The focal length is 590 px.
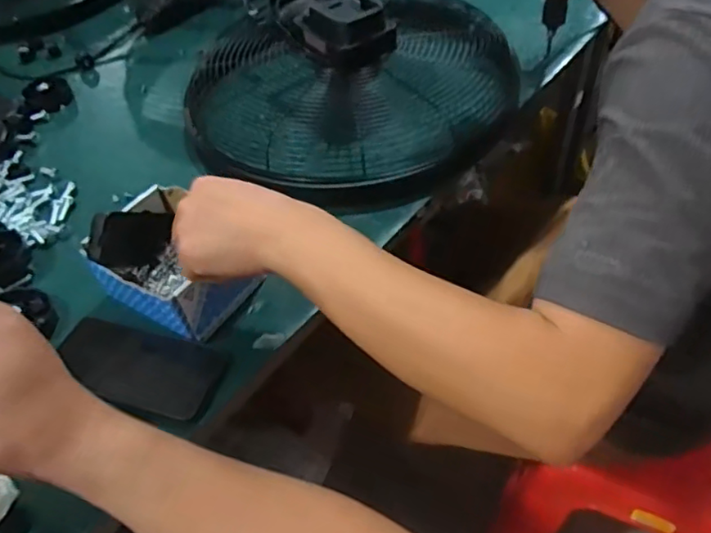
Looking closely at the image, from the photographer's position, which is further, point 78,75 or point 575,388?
point 78,75

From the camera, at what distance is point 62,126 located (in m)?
0.864

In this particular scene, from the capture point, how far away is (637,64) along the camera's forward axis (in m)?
0.376

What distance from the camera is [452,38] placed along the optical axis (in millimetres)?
773

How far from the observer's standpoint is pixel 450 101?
80.6 cm

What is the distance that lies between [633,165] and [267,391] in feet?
3.340

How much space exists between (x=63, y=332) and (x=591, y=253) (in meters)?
0.491

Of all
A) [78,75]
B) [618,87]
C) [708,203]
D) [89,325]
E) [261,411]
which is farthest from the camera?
[261,411]

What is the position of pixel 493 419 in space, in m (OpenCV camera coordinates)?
(0.087, 0.097, 0.369)

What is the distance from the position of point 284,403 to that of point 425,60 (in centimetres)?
80.9

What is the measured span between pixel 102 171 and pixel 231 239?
411mm

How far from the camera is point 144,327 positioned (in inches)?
23.26

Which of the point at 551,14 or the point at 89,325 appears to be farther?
the point at 551,14

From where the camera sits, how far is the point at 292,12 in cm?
78.5

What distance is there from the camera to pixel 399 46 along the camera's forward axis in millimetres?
767

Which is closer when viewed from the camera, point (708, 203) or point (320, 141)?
point (708, 203)

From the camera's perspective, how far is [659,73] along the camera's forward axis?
1.194ft

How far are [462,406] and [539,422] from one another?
1.88 inches

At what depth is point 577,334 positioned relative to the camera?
1.194ft

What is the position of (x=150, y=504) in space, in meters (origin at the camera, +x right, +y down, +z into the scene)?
(-0.106, 0.123, 0.306)

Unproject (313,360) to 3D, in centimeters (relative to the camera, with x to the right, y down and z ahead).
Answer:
(-9.3, 21.1, 131.4)

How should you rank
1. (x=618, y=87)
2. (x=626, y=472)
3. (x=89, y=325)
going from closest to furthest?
(x=618, y=87) → (x=89, y=325) → (x=626, y=472)

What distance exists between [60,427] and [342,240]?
20.2cm
